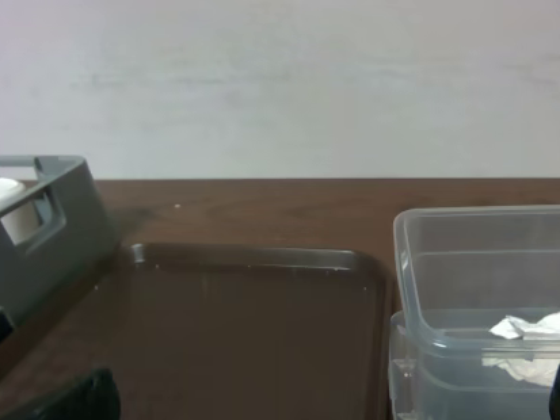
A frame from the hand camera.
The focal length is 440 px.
Point to any tray.
column 250, row 354
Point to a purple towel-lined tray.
not in the image
